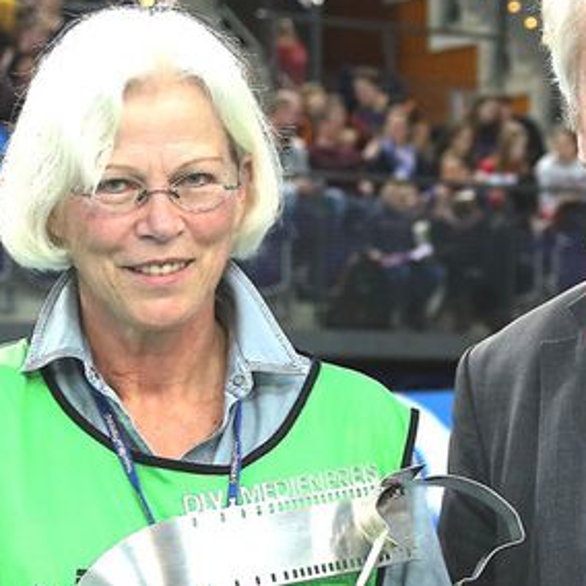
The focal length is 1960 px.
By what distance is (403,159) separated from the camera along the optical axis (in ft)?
50.2

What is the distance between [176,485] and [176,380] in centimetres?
20

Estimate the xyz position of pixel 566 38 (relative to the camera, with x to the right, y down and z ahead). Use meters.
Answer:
(0.44, -0.41, 3.19)

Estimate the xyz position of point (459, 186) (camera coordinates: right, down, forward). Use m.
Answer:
(1.15, -0.73, 13.71)

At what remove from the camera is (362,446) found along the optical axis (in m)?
2.99

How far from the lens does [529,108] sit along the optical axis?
19120mm

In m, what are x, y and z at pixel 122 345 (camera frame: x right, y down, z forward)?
(-0.26, 0.08, 2.98)

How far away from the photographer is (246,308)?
3.08 metres

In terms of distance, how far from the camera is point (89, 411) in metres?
2.93

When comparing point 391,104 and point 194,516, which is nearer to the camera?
point 194,516

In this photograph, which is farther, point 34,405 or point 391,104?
point 391,104

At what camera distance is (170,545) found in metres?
2.77

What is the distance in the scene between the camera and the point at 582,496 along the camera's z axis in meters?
3.10

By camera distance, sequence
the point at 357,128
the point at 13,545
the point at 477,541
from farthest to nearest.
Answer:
the point at 357,128 > the point at 477,541 > the point at 13,545

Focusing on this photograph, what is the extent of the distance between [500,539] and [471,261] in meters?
10.2

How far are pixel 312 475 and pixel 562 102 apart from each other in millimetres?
928

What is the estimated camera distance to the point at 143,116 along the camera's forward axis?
289cm

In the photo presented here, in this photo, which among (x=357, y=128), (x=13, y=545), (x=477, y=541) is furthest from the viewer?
(x=357, y=128)

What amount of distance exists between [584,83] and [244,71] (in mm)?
549

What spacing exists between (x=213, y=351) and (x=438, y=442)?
387 centimetres

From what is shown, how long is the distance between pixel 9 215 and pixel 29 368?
241mm

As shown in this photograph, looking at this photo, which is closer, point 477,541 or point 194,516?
point 194,516

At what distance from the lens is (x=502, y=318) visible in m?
13.3
